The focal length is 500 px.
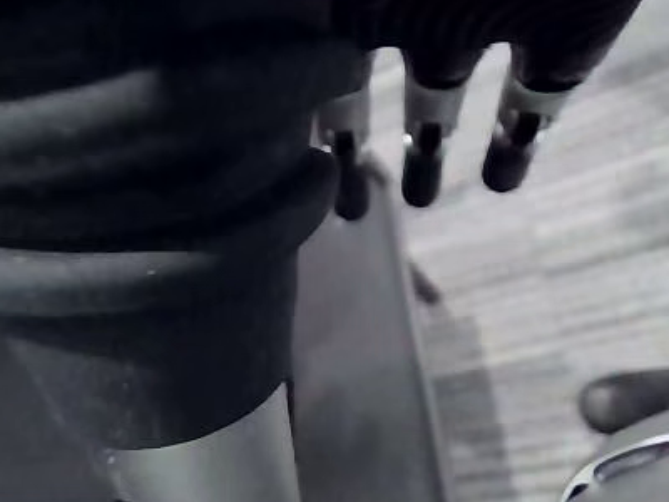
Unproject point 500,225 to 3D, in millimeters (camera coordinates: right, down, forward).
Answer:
(220, -35, 649)

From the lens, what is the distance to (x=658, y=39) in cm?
60.1

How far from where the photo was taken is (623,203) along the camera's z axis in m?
0.58

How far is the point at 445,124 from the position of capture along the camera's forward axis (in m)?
0.15

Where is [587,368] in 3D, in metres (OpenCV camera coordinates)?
(0.292, 0.136, 0.555)

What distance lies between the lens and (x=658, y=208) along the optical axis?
21.86 inches

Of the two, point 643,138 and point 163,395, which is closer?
point 163,395

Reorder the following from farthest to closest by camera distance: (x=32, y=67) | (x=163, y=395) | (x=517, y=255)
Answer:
(x=517, y=255)
(x=163, y=395)
(x=32, y=67)

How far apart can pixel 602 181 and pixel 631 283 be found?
13.1 cm

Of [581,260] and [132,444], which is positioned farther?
[581,260]

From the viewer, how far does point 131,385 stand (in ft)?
0.22

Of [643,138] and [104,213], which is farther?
[643,138]

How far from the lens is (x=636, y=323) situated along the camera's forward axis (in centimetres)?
54.0

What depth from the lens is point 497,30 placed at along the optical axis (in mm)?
85

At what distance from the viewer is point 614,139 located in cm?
59.9

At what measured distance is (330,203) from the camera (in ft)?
0.23

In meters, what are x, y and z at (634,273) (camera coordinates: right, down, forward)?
(0.347, 0.026, 0.553)

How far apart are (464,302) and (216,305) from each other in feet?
2.03

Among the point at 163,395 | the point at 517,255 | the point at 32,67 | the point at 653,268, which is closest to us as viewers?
the point at 32,67

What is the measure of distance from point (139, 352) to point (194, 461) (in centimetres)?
2.2

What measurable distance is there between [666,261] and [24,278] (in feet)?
2.07

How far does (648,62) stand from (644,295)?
0.30m

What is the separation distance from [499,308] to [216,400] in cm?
59.9
